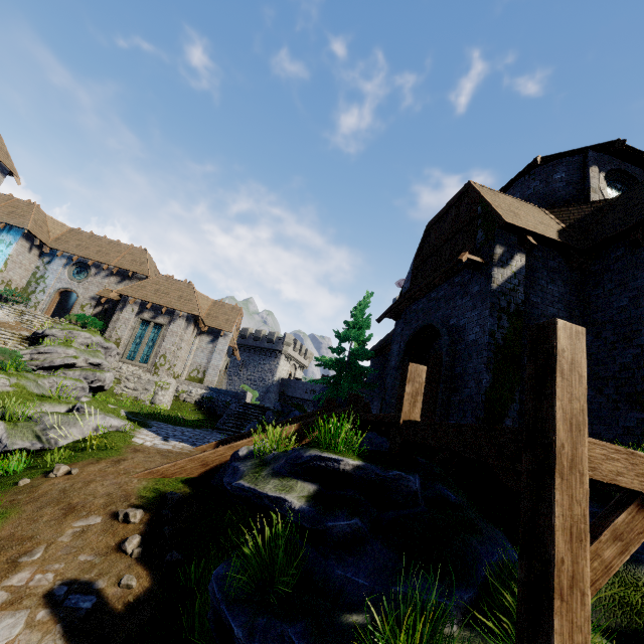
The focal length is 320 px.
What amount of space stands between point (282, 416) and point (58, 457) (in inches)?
256

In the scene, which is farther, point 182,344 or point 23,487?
point 182,344

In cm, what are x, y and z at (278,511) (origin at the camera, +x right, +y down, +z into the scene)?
(-61, 263, 446)

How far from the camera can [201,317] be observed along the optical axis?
2755 cm

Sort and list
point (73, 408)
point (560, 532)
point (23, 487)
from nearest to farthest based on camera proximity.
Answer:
point (560, 532), point (23, 487), point (73, 408)

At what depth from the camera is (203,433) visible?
15.4 m

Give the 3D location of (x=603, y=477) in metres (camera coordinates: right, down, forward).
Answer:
(2.41, 1.33, 2.76)

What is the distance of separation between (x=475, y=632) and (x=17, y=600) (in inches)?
224

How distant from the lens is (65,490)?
21.0 feet

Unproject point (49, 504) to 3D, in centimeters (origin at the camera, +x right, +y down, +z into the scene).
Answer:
(-505, 339, 598)

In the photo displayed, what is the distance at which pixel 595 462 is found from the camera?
9.14 feet

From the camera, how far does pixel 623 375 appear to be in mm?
7684

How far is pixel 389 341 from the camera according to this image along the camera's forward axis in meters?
22.5

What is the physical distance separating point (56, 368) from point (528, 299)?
908 inches

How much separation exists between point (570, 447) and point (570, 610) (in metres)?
1.17

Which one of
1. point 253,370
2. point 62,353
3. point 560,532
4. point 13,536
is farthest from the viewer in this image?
point 253,370

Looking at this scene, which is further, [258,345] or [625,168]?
[258,345]

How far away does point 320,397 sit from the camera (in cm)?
2259

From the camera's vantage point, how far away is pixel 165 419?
58.6ft

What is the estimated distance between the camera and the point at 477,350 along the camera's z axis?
8375 mm

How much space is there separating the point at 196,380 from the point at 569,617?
97.9 feet

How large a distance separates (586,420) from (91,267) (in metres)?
36.0

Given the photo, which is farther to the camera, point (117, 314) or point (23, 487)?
point (117, 314)
